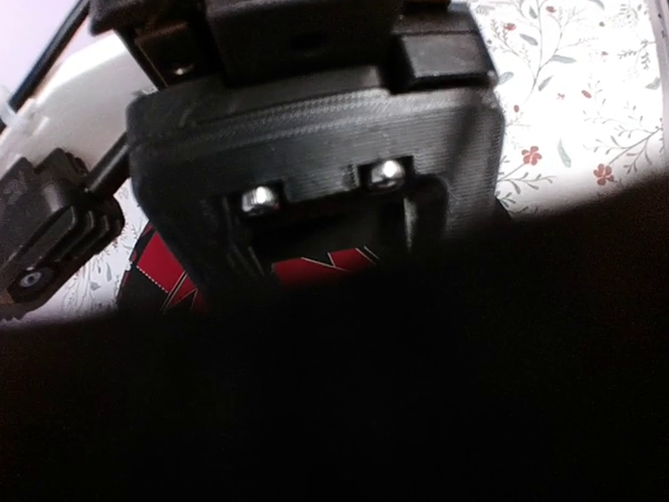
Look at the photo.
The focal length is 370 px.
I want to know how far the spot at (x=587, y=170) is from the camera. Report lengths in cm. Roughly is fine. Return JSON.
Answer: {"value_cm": 24}
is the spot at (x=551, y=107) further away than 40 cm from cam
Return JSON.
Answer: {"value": false}
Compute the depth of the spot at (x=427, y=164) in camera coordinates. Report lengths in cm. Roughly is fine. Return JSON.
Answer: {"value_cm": 6}
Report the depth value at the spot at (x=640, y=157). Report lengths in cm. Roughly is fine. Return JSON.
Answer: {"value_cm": 23}
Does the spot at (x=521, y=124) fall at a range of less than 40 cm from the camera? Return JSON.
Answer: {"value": true}
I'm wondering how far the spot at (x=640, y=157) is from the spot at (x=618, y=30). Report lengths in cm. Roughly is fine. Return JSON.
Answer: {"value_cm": 15}
